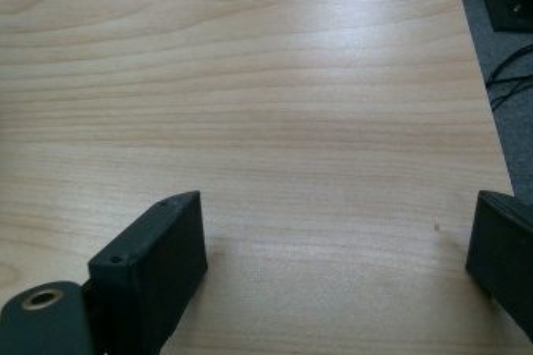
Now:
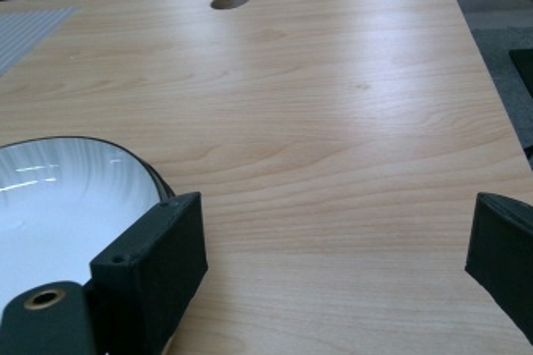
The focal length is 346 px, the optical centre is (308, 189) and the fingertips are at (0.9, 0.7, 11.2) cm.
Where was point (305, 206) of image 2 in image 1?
[158, 84]
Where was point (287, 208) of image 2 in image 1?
[132, 85]
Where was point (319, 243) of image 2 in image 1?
[167, 133]
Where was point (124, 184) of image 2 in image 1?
out of view
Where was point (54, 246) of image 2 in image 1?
out of view
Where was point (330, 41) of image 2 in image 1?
out of view
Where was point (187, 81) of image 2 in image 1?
out of view
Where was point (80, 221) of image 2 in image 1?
out of view
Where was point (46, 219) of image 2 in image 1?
out of view
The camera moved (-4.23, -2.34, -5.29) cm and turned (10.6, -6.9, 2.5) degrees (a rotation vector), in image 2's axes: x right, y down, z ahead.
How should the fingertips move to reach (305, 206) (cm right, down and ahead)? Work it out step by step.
Match in image 1: (158, 84)
Lens distortion: small
With the camera's turn undone = (158, 84) rotated by (-10.6, 6.9, -2.5) degrees = (207, 159)
Disparity in x = 207 - 305 = -98 px
Pixels from centre = 207 - 308 = -101 px
Depth = (focal length × move right - pixels from centre × move ahead) / disparity = (346 × (-4.23) - (-101) × (-5.29)) / (-98) = (-1463.58 - 534.29) / (-98) = -1997.87 / (-98) = 20.4 cm
Right of the camera = (x - centre x) × depth / focal length = (305 - 308) × 20.4 / 346 = -0.2 cm
Down from the camera = (y - centre y) × depth / focal length = (206 - 189) × 20.4 / 346 = 1.0 cm
From the fingertips = (right, down, depth) - fingertips = (-0.2, 1.0, 20.4) - (0.9, 0.7, 11.2) = (-1.1, 0.3, 9.2) cm
Between the fingers? no
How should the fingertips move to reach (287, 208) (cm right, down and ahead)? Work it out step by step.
Match in image 1: (132, 85)
Lens distortion: small
With the camera's turn undone = (132, 85) rotated by (-10.6, 6.9, -2.5) degrees = (184, 161)
Disparity in x = 184 - 287 = -103 px
Pixels from centre = 184 - 308 = -124 px
Depth = (focal length × move right - pixels from centre × move ahead) / disparity = (346 × (-4.23) - (-124) × (-5.29)) / (-103) = (-1463.58 - 655.96) / (-103) = -2119.54 / (-103) = 20.6 cm
Right of the camera = (x - centre x) × depth / focal length = (287 - 308) × 20.6 / 346 = -1.3 cm
Down from the camera = (y - centre y) × depth / focal length = (208 - 189) × 20.6 / 346 = 1.1 cm
From the fingertips = (right, down, depth) - fingertips = (-1.3, 1.1, 20.6) - (0.9, 0.7, 11.2) = (-2.2, 0.4, 9.4) cm
Between the fingers? no
